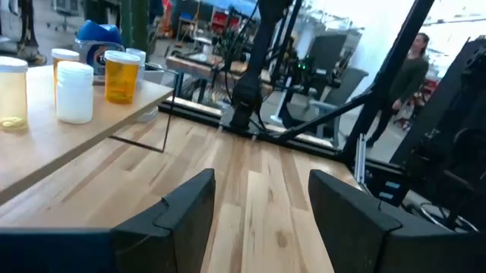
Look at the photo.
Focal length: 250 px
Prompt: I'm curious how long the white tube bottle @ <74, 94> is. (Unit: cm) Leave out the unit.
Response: 6.3

